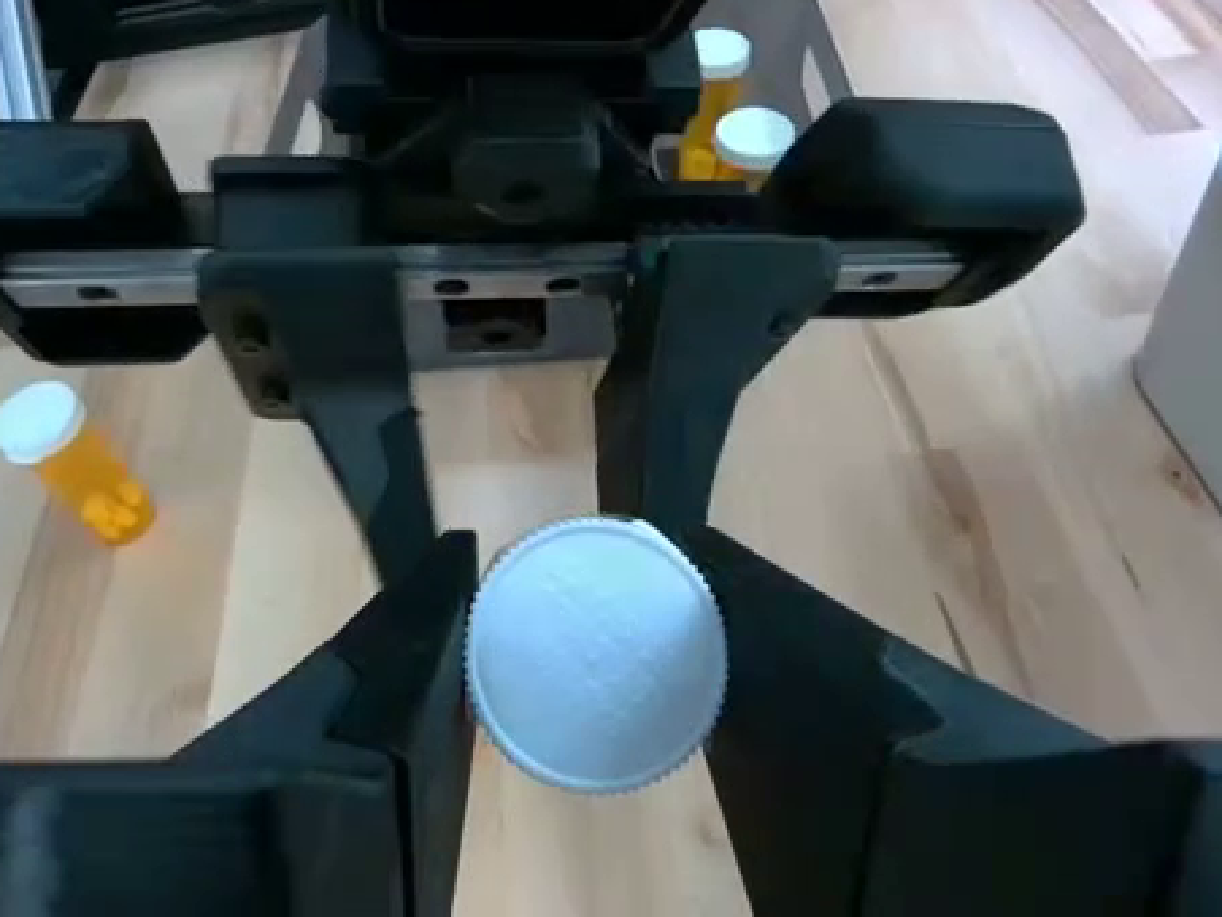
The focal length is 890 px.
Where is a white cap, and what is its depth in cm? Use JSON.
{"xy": [598, 637], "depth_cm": 8.2}
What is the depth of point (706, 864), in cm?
22.0
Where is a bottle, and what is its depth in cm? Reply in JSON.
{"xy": [44, 434], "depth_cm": 26.5}
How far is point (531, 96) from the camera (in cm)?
13.6
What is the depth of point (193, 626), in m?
0.282
